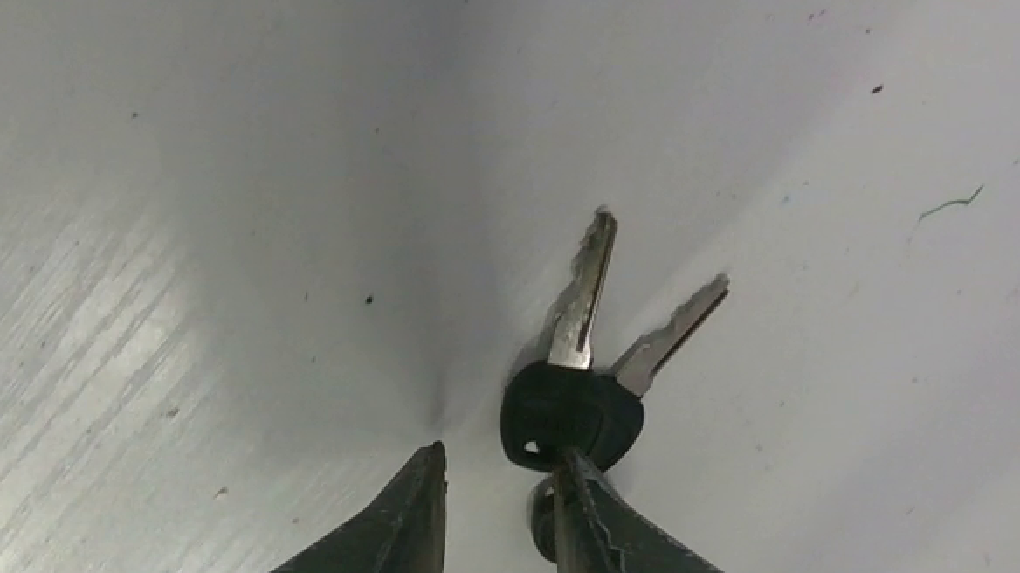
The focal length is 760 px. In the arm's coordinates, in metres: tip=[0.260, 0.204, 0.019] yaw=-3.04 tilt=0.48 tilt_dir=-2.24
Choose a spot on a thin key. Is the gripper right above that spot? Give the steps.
Thin key: at (655, 346)
Going straight down, the gripper lands at: (478, 426)
Error right in the picture ~ 0.040 m
Error up in the picture ~ 0.012 m
Picture right, in the arm's axes = (cos(yaw), sin(yaw)) = (cos(-3.04), sin(-3.04)) = (-0.995, -0.101)
Picture up, in the arm's axes = (-sin(yaw), cos(yaw)) = (0.101, -0.995)
Move = error right * picture right + error up * picture up = 0.040 * (-0.995, -0.101) + 0.012 * (0.101, -0.995) = (-0.039, -0.016) m
Goal = tip + move = (0.260, 0.204) + (-0.039, -0.016) = (0.221, 0.188) m
Distance to move = sqrt((-0.039)**2 + (-0.016)**2) = 0.042 m
Lined up (within 0.02 m)? 0.042 >= 0.02, so no
